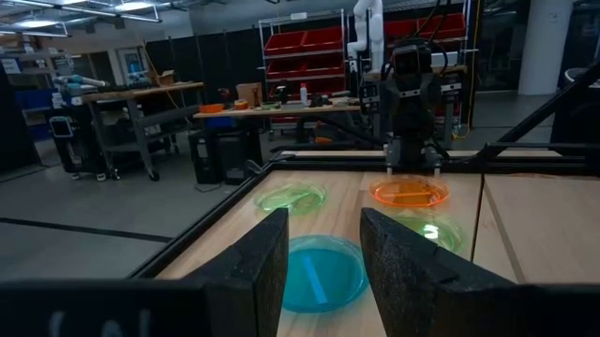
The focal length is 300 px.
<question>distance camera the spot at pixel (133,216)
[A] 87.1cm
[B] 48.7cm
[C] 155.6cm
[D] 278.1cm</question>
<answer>D</answer>
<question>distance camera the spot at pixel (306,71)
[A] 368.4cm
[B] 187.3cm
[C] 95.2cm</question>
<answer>A</answer>
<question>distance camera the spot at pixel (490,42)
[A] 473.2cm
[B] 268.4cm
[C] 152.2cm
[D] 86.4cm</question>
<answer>A</answer>
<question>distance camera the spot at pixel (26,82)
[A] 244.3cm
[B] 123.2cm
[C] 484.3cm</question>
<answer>C</answer>
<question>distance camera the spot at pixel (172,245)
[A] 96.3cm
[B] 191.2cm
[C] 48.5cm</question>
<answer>C</answer>
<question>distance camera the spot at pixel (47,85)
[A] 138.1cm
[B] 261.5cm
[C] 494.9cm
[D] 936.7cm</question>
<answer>C</answer>
